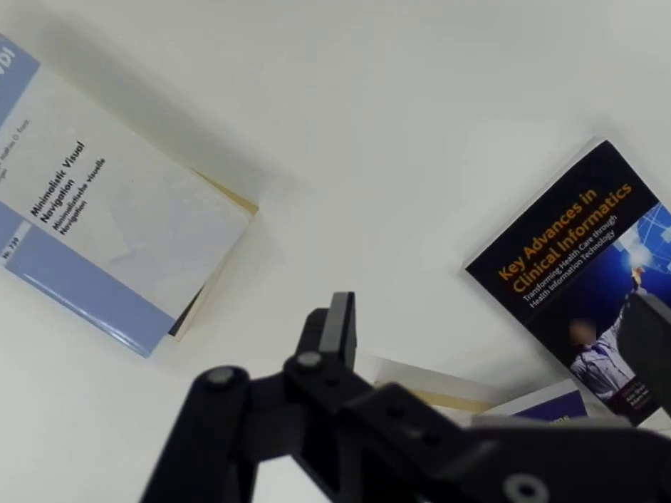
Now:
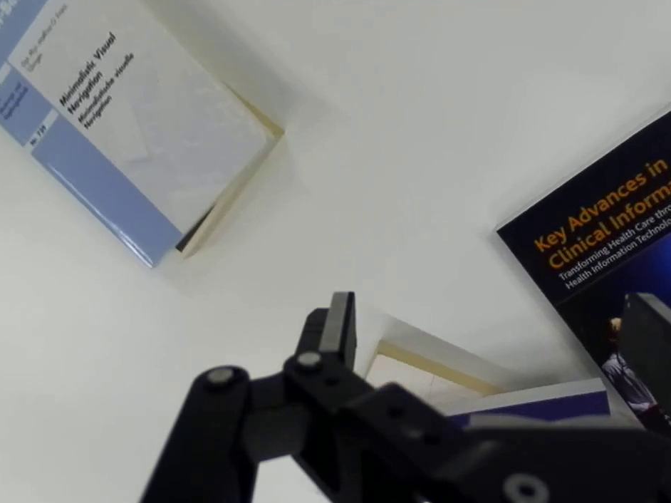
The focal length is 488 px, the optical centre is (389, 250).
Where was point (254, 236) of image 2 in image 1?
[242, 308]
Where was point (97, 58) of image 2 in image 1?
[67, 167]
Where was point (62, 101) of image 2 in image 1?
[33, 212]
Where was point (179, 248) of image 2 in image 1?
[171, 333]
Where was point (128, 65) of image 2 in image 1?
[100, 169]
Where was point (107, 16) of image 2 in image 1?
[74, 126]
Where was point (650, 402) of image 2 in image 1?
[614, 390]
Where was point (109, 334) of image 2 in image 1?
[103, 427]
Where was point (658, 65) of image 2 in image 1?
[575, 111]
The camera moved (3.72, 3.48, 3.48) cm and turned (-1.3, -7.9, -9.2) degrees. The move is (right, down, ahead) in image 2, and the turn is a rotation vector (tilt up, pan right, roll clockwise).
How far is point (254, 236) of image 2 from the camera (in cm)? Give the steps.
Same point in image 1: (242, 308)
Lens distortion: small
With the camera's turn undone = (242, 308) rotated by (1.3, 7.9, 9.2) degrees = (307, 277)
Parallax in x = 307 - 254 = 53 px
Pixels from centre = 307 - 389 = -82 px
Depth = (focal length · move right - pixels from centre · move ahead) / parallax = (488 · 3.72 - (-82) · 3.48) / 53 = (1815.36 - (-285.36)) / 53 = 2100.72 / 53 = 39.6 cm
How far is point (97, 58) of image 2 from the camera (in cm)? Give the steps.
Same point in image 1: (67, 167)
Lens distortion: small
With the camera's turn undone = (67, 167) rotated by (1.3, 7.9, 9.2) degrees = (171, 120)
Parallax in x = 171 - 97 = 74 px
Pixels from centre = 171 - 389 = -218 px
Depth = (focal length · move right - pixels from centre · move ahead) / parallax = (488 · 3.72 - (-218) · 3.48) / 74 = (1815.36 - (-758.64)) / 74 = 2574 / 74 = 34.8 cm
